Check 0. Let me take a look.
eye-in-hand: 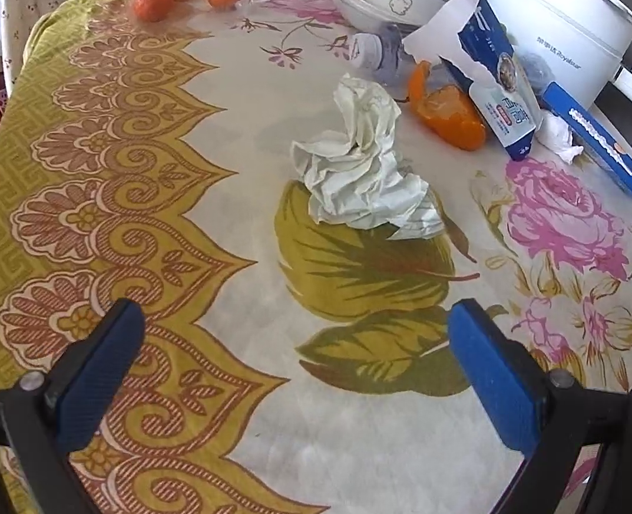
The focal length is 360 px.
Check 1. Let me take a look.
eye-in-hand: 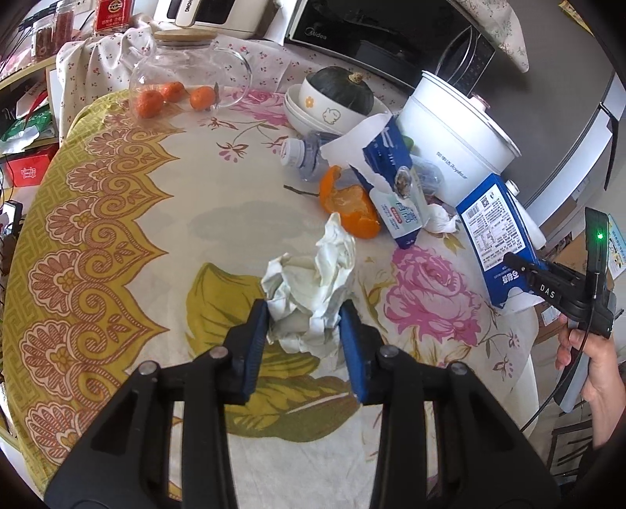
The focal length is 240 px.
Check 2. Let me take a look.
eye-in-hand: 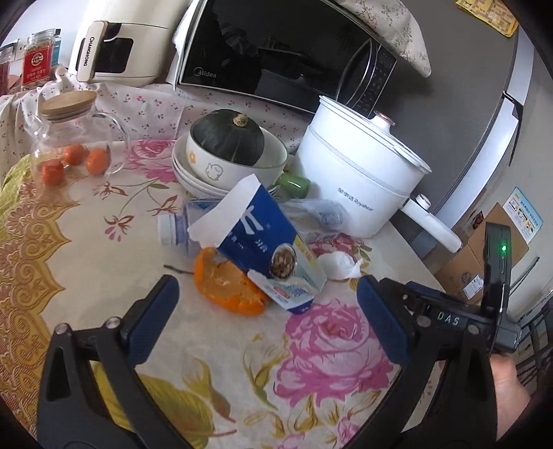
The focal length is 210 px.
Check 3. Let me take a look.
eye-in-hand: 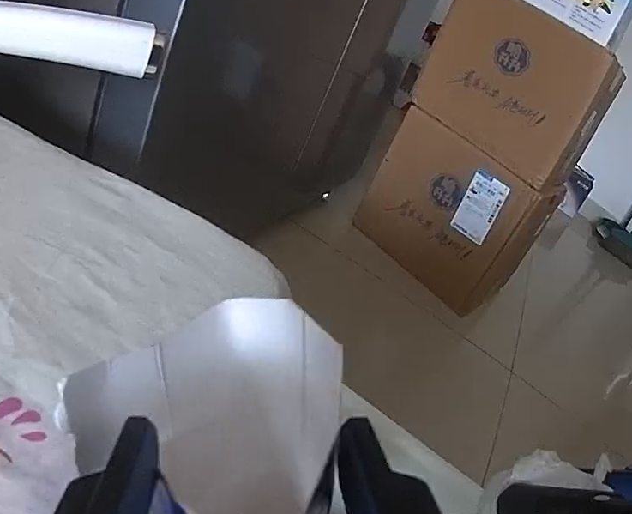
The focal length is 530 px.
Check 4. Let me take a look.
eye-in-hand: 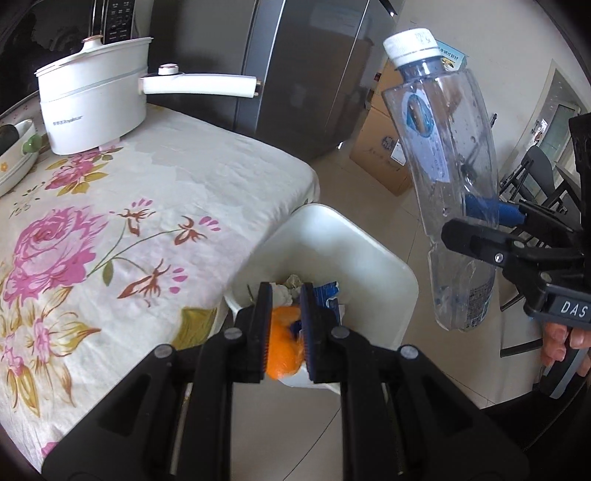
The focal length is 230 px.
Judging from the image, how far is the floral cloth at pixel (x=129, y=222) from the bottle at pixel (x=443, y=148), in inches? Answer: That's roughly 10.5 inches.
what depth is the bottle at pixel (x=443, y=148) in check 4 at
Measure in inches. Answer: Its depth is about 3.4 inches.
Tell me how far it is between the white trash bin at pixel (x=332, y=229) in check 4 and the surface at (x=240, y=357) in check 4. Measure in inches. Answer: Roughly 12.4 inches in a straight line.
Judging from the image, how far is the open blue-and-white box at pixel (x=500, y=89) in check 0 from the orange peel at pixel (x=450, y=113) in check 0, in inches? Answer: I'd say 1.8 inches.
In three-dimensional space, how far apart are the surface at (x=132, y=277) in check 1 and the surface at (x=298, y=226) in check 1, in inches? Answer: roughly 5.9 inches
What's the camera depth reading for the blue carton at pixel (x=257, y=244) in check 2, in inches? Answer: 5.7 inches, roughly.
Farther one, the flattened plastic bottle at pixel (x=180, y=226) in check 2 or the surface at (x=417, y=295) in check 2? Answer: I think the flattened plastic bottle at pixel (x=180, y=226) in check 2.
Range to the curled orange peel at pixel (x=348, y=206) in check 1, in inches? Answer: 9.2 inches.
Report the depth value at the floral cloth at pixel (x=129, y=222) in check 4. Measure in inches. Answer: Maybe 7.8 inches.
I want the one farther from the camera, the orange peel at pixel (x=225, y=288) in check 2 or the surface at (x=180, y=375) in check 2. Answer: The orange peel at pixel (x=225, y=288) in check 2 is farther.
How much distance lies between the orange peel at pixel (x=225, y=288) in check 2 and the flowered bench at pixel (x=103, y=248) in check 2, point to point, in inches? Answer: Close to 5.5 inches.
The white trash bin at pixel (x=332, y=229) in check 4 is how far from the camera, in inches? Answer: It's about 14.5 inches away.
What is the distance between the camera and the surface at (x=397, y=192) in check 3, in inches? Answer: It's roughly 42.2 inches from the lens.
